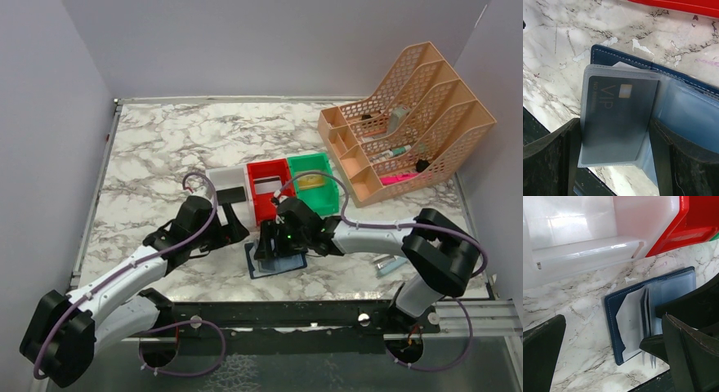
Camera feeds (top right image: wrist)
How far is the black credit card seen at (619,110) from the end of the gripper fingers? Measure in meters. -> 0.019
